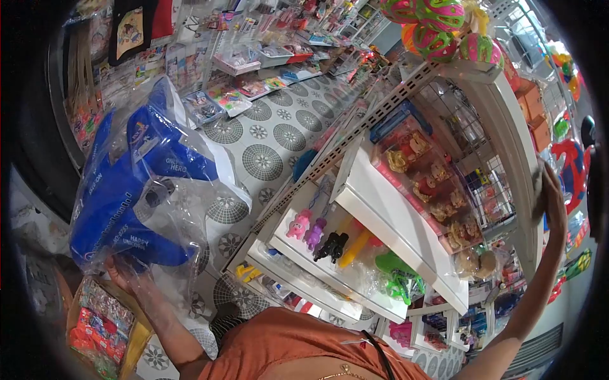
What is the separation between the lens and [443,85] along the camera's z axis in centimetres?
38.4

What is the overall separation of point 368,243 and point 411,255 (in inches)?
12.63

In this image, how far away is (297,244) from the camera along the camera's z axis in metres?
0.556

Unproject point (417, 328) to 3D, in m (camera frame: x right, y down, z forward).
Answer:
(0.883, 1.086, 1.083)

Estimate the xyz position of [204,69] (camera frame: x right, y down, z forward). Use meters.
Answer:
(-0.853, -1.025, 1.202)

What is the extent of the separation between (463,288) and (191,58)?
196.9 cm

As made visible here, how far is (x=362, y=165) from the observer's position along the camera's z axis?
375mm

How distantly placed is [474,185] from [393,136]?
0.396 m

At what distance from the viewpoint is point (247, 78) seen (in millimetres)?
1833

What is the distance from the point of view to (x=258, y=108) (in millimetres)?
1884

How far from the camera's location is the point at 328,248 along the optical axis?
22.54 inches

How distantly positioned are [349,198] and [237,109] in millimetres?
1640

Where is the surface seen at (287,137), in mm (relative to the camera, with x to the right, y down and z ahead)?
(-204, -579, 1950)

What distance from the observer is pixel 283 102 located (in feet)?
7.110

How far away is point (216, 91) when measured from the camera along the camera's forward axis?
1512 mm

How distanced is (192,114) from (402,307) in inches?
70.39

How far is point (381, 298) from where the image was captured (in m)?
0.614
